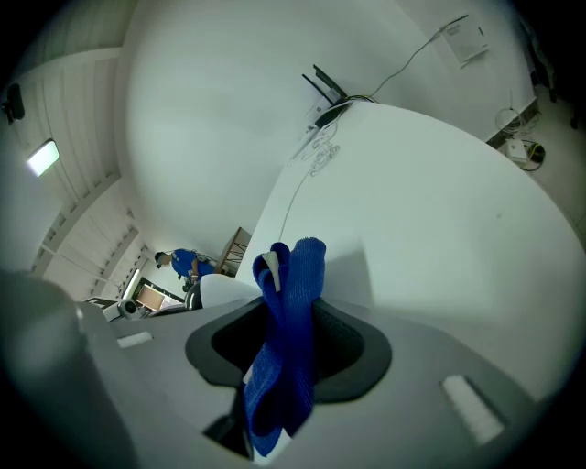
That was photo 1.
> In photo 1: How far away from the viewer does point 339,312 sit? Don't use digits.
seventy millimetres
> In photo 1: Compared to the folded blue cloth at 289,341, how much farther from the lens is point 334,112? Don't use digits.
three hundred eighty-five millimetres
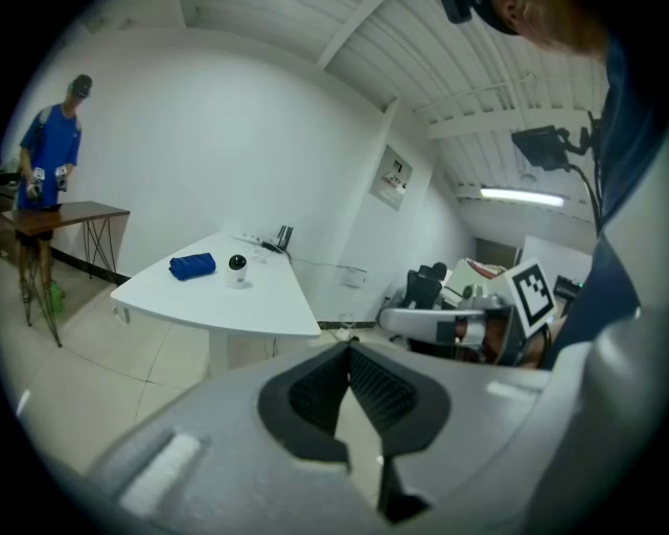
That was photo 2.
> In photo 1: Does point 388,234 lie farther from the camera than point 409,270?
yes
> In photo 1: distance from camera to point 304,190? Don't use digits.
three hundred eighteen millimetres
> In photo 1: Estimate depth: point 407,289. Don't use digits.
sixty-seven millimetres
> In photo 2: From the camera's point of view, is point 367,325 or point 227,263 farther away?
point 367,325
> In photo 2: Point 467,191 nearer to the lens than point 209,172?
no
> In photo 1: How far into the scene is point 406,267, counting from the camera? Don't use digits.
seventy-four millimetres
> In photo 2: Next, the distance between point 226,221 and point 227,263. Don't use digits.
seven hundred eighty-nine millimetres
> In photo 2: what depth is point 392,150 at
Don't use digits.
one thousand three hundred eighty-five millimetres
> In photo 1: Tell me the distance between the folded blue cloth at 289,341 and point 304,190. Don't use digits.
two hundred ninety-five millimetres
